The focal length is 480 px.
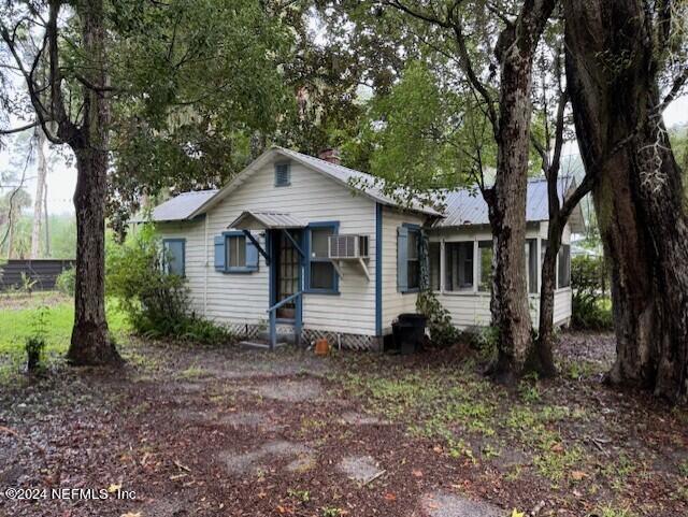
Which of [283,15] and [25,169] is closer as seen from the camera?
[25,169]

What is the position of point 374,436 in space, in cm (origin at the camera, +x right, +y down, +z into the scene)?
(29, 168, 452)

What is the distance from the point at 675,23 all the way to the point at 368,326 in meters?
6.28

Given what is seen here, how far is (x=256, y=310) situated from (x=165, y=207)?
4205 millimetres

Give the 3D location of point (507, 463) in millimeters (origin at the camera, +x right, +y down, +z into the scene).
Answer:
(1353, 1694, 3969)

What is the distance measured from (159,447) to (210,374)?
3.07 meters

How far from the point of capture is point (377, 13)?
7.56 metres

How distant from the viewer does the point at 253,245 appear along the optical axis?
34.1 ft

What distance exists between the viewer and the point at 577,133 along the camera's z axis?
6.56 metres

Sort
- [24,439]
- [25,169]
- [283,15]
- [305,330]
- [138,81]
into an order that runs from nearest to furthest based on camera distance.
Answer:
1. [24,439]
2. [138,81]
3. [25,169]
4. [305,330]
5. [283,15]

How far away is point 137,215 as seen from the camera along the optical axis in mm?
12906

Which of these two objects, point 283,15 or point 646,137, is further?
point 283,15

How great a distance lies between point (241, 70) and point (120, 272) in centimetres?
624

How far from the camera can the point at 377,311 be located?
896 centimetres

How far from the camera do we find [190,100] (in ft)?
21.9

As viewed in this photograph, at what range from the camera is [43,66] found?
6.20m

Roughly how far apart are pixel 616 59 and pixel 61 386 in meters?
7.94

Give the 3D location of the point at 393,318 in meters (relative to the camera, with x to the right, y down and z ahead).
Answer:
(0.98, 1.17, 9.38)

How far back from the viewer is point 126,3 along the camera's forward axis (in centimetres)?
499

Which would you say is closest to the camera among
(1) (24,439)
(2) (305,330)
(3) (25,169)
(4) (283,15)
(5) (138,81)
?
(1) (24,439)

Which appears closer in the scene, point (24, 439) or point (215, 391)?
point (24, 439)

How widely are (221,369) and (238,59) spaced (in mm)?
4612

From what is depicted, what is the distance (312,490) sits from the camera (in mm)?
3424
